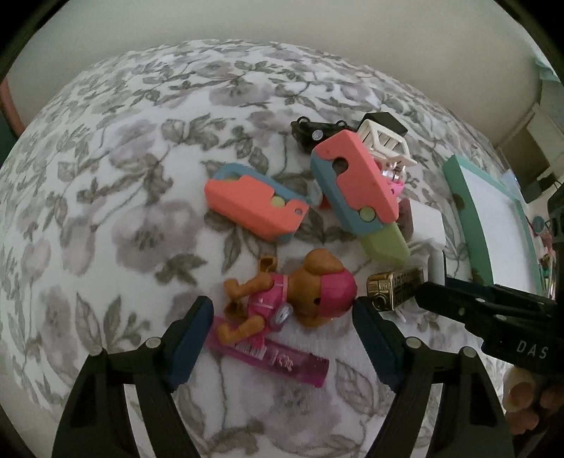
Operator: Say which is more distant from the camera: pixel x=355, y=99 or pixel x=279, y=411. Reply in plain English.
Robot: Of pixel x=355, y=99 and pixel x=279, y=411, the one farther from the camera is pixel x=355, y=99.
Operator: what depth is pixel x=361, y=113 at
[centimetres] Reply in plain English.
Robot: Pixel x=361, y=113 is at a depth of 23.6 cm.
Operator: What's the distance from my viewpoint to pixel x=219, y=84? [centimetres] Reply in plain English.
Robot: Pixel x=219, y=84 appears at a camera distance of 22.2 cm.
Operator: Compare the depth of pixel x=423, y=349 and pixel x=337, y=146. Which is farther? Reply in plain English.
Robot: Measured from the camera, the farther of pixel x=423, y=349 and pixel x=337, y=146 is pixel x=337, y=146.
Operator: Give me the depth of pixel x=152, y=289. [centimetres] Reply in plain English.
Robot: From the lens, pixel x=152, y=289 is about 12.5 cm away.
